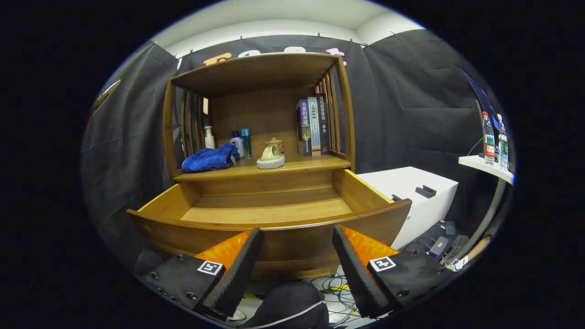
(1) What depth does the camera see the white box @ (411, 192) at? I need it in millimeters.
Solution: 434 mm.
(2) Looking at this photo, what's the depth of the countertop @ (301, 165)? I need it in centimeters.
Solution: 41.4 cm.
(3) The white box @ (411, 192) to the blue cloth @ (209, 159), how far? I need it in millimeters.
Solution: 723 mm.
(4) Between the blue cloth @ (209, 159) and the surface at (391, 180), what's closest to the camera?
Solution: The blue cloth @ (209, 159).
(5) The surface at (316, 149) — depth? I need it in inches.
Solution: 22.3 in.
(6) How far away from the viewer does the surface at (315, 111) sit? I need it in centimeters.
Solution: 52.4 cm.
